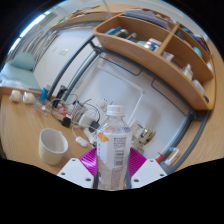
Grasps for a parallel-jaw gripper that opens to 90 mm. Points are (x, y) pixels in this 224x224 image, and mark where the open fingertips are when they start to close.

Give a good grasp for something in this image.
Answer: [[60, 116], [72, 126]]

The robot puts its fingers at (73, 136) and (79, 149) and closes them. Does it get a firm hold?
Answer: No

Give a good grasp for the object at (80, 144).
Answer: [[76, 136], [87, 149]]

